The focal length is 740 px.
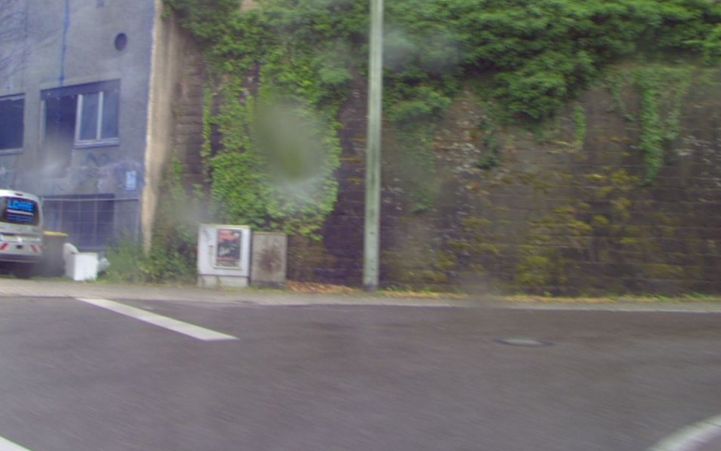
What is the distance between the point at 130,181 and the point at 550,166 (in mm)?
9919

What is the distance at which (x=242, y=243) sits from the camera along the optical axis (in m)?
16.6

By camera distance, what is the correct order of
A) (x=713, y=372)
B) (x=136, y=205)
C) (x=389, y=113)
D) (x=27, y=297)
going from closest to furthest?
(x=713, y=372)
(x=27, y=297)
(x=136, y=205)
(x=389, y=113)

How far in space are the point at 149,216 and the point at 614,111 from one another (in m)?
11.2

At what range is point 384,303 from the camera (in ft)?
48.4

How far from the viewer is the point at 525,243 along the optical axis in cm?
1781

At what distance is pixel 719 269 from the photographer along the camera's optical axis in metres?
17.9

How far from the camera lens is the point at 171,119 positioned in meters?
17.9

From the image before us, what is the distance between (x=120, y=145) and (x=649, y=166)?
1235cm

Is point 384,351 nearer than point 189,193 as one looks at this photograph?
Yes

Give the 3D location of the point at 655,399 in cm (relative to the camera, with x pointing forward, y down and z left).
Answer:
(711, 145, -251)

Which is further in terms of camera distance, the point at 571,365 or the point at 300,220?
the point at 300,220

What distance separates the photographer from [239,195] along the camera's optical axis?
696 inches

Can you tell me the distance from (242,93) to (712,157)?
35.7 feet

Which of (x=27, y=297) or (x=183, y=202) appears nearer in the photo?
(x=27, y=297)

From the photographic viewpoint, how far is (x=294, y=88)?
59.9 ft

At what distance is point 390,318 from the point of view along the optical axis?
39.3 feet

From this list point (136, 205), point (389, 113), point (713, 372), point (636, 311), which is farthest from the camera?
point (389, 113)

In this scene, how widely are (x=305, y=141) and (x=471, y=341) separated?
9539 mm

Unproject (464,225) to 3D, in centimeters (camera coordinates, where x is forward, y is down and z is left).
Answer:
(1780, -1, -230)

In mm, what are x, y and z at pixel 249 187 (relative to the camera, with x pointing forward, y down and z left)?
(17745, -886, 2674)

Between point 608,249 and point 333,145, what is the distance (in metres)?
6.52

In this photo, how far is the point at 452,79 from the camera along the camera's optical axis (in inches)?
726
